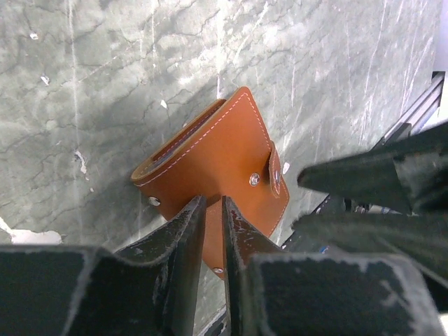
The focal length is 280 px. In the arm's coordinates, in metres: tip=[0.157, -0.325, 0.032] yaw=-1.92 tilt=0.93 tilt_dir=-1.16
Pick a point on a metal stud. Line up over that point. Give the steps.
Metal stud: pixel (254, 180)
Spot straight below the gripper: (214, 199)
Offset right in the image: about 0.029 m
Offset up in the image: about 0.006 m
Image right, in the arm's axes = (cos(yaw), sin(yaw)) = (cos(-1.92), sin(-1.92)) = (-0.342, -0.940)
Image up, in the arm's axes = (-sin(yaw), cos(yaw)) = (0.940, -0.342)
Move = offset right * image right + offset up * image up = 0.029 * (-0.342, -0.940) + 0.006 * (0.940, -0.342) = (-0.004, -0.029) m
Goal = tip + move = (0.157, -0.325) + (-0.004, -0.029) = (0.153, -0.354) m
Distance to move = sqrt((-0.004)^2 + (-0.029)^2) = 0.029 m
Lined up before moving (within 0.02 m)? 0.029 >= 0.02, so no
